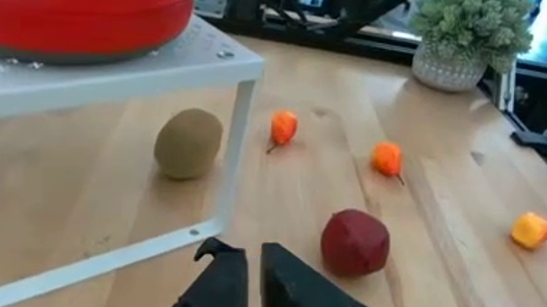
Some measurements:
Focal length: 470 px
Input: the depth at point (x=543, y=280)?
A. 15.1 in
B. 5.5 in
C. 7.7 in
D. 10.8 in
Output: A
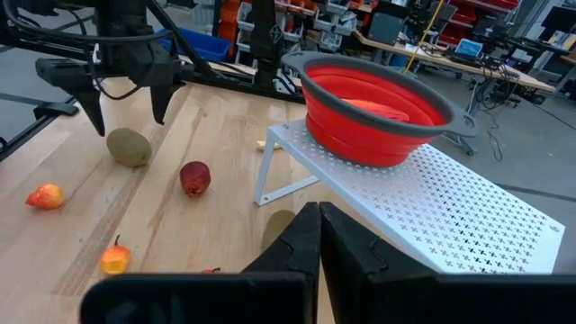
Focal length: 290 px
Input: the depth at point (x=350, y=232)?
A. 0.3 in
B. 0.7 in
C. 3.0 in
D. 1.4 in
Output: C
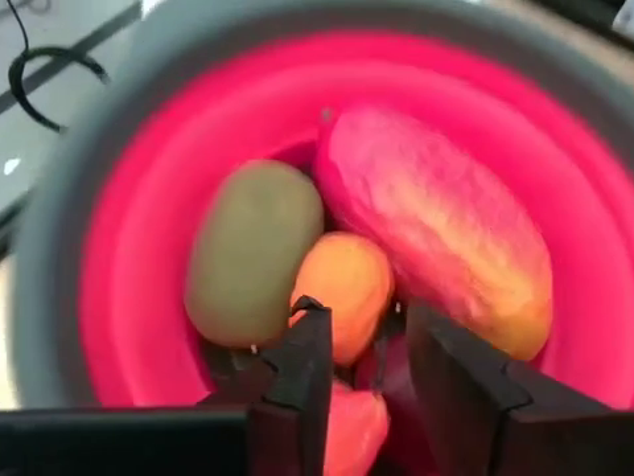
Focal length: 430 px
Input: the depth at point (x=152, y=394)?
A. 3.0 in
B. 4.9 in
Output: B
